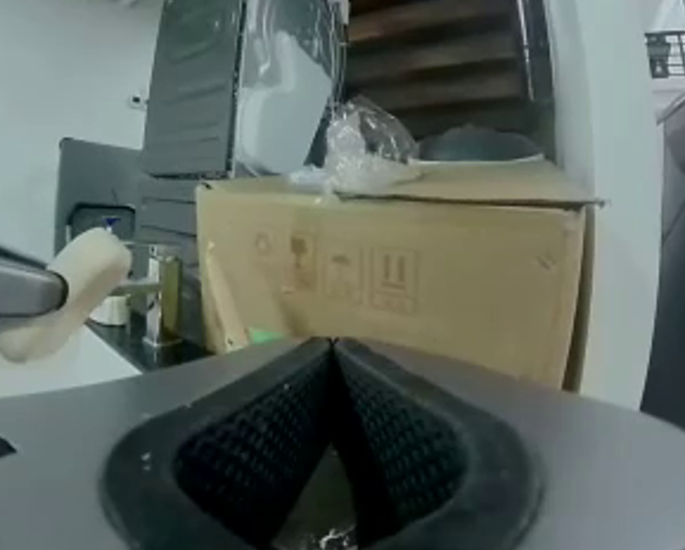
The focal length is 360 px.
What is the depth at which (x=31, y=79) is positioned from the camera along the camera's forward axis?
1618 millimetres

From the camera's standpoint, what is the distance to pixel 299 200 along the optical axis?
412 millimetres

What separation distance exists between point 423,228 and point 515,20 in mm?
1711

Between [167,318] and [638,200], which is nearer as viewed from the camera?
[638,200]

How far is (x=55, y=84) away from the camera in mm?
1753

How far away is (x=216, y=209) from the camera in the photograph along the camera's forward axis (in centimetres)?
50.5

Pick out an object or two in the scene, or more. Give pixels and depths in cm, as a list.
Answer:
- dish (74, 273): 20.2 cm

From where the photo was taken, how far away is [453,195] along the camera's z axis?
322 millimetres

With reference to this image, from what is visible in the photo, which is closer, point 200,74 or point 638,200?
point 638,200

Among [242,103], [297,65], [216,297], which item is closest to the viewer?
[216,297]

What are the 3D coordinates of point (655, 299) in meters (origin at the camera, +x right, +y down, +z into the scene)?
(0.429, 0.062, 0.423)

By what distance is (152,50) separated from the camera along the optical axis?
2231 millimetres

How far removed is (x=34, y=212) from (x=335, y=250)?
247.0cm

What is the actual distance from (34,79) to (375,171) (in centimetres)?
254.9

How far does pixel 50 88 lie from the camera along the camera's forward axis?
5.699 ft

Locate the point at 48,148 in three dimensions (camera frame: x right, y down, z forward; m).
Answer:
(-1.935, -0.703, 1.840)

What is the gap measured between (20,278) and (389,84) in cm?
230.4

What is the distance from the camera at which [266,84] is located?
0.91m
